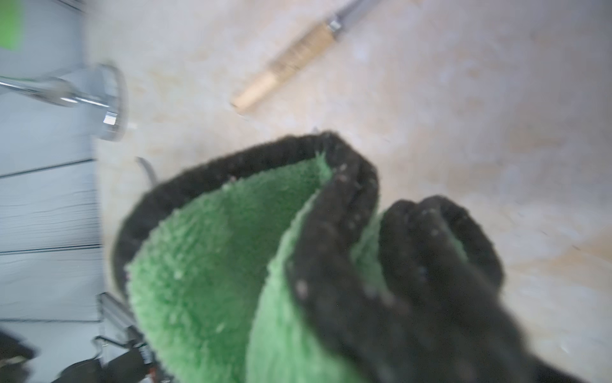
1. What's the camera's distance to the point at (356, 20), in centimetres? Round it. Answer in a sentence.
It's 18 cm away.
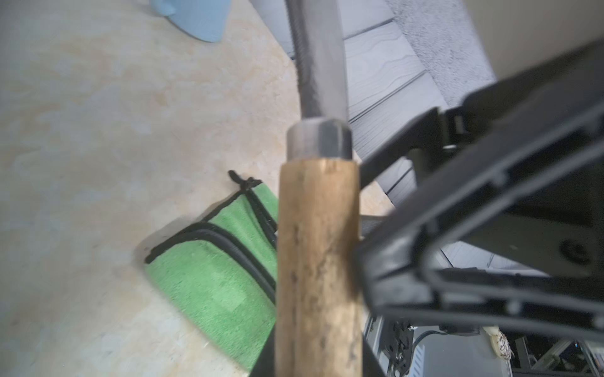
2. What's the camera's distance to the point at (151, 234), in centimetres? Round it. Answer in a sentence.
It's 20 cm away.
